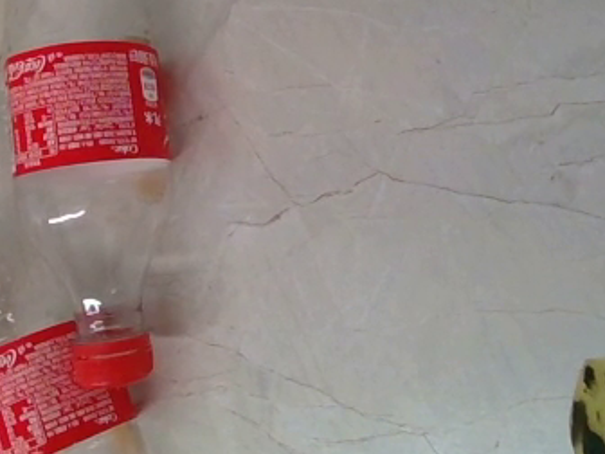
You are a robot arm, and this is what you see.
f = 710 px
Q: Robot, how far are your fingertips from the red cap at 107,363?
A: 18.4 cm.
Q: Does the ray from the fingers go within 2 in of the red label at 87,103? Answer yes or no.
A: No.
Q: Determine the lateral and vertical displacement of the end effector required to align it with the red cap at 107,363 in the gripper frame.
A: 5.0 cm to the left, 12.1 cm down.
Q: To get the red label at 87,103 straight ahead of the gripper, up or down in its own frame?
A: Down.
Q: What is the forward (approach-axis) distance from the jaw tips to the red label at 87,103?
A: 17.1 cm.
